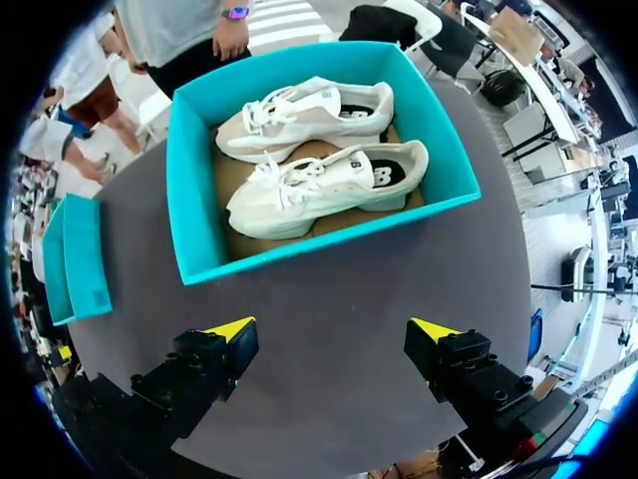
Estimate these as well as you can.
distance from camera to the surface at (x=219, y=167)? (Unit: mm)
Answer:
322mm
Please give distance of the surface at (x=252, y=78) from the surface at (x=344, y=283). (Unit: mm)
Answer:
377mm
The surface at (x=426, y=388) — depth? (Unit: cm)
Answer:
34.1cm
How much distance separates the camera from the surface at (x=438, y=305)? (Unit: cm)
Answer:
35.0cm
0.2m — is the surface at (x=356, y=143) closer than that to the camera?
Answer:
nope
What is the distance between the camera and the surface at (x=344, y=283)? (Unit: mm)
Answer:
337mm
